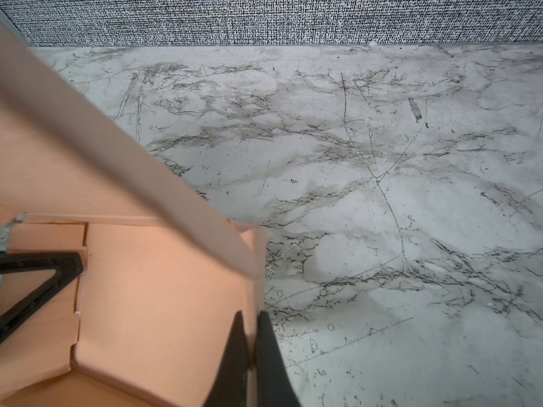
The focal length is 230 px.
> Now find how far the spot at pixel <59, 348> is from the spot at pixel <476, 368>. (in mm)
roughly 322 mm
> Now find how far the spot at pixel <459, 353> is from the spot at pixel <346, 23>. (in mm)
roughly 457 mm
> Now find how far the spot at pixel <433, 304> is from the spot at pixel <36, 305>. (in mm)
roughly 316 mm
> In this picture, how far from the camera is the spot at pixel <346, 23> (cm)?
roughly 40.1 cm
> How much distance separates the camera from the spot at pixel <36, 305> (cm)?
roughly 13.0 cm
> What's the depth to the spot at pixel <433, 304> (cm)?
roughly 23.3 cm
